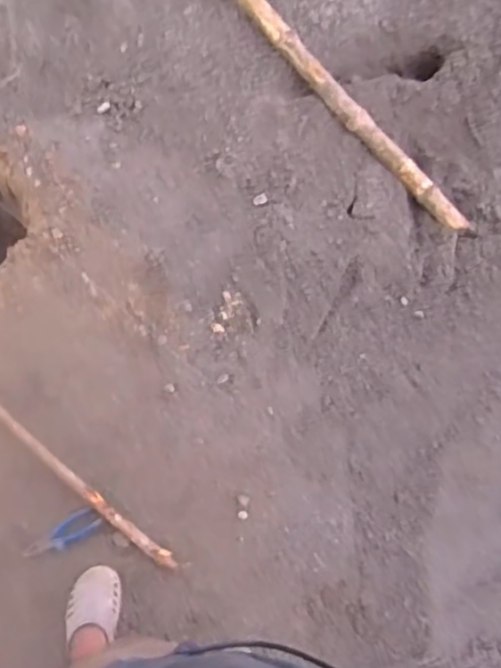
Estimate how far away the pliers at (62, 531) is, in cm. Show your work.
Opposite edges: (25, 555), (98, 514)
Actual size across the view ≈ 19.0 cm
Apparent size = √((98 − 25)² + (555 − 514)²) = 84 px
Focal length ≈ 640 px
Distance = focal length × actual size ÷ apparent size = 640 × 19.0 ÷ 84 = 144.8 cm
